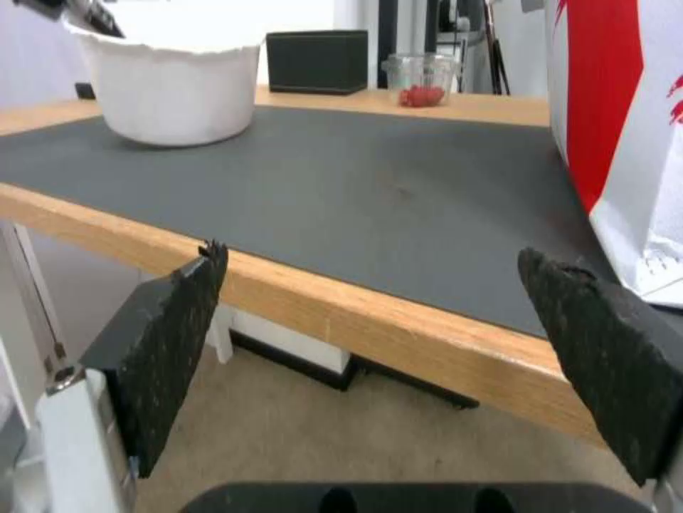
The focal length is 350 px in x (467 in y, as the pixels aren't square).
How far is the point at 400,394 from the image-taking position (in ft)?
3.957

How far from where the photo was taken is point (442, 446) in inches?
41.47

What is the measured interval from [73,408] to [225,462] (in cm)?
109.1

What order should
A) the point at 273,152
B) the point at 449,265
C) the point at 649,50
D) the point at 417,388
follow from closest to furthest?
the point at 649,50
the point at 449,265
the point at 273,152
the point at 417,388

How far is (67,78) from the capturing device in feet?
3.643

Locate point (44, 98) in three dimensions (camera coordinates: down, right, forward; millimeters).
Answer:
(-379, -918, 1062)

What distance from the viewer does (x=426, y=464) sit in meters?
1.011

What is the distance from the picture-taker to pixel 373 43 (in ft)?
3.464

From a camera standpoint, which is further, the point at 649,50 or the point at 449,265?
the point at 449,265

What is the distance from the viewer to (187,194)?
1.085 ft

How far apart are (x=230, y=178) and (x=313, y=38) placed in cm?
46.5

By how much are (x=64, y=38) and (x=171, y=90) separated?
1.021 metres

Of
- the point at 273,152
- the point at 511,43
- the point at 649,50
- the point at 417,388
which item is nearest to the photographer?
the point at 649,50

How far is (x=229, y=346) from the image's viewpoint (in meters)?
1.390

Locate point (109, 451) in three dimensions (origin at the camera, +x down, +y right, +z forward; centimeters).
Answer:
(2.8, -4.6, 6.8)

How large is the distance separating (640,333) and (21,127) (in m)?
0.795

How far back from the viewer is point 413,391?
120.9 centimetres

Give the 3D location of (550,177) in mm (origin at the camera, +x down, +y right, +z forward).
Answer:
(-61, 198, 330)

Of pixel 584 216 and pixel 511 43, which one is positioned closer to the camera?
pixel 584 216

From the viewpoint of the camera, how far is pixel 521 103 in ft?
2.049

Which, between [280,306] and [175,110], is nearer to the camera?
[280,306]

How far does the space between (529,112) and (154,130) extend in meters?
0.563

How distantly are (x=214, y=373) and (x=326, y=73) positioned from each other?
3.117 feet
